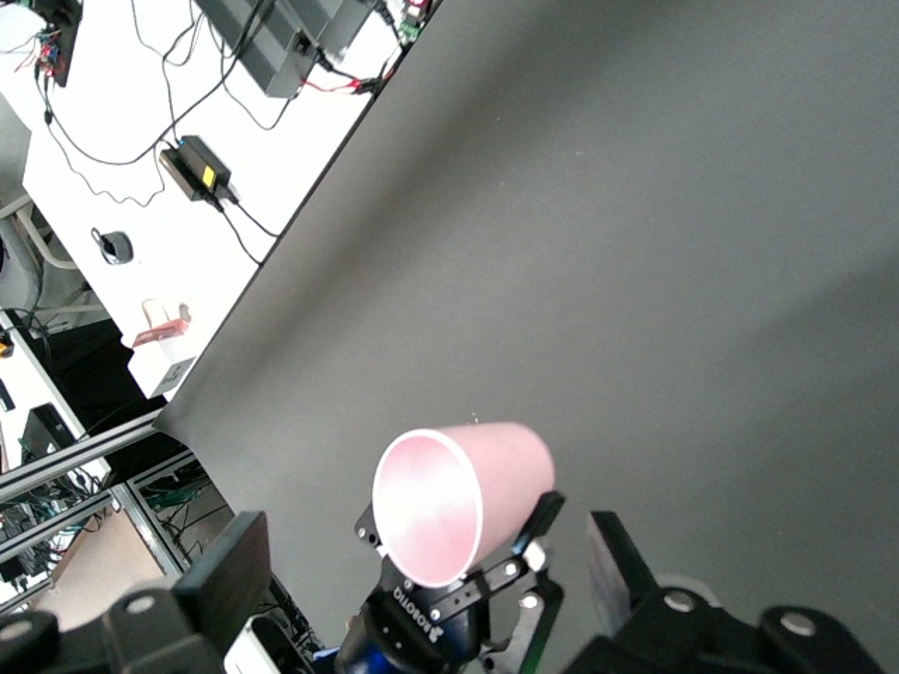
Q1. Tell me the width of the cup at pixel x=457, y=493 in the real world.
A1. ~8.3 centimeters.

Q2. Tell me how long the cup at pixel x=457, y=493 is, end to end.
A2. ~11.8 centimeters.

